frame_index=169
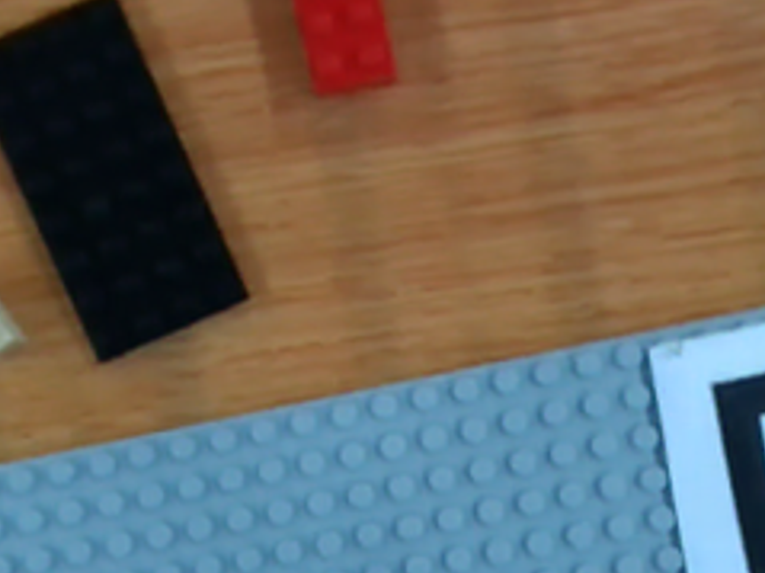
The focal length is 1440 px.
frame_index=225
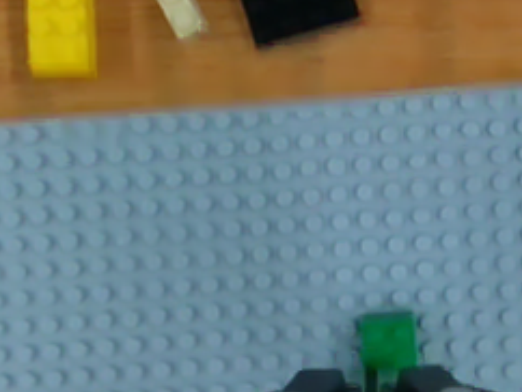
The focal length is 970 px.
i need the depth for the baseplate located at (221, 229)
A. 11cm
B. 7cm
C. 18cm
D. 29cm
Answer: D
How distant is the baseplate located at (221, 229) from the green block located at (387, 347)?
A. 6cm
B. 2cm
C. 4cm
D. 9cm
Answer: A
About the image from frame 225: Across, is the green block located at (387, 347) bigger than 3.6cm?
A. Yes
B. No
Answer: B
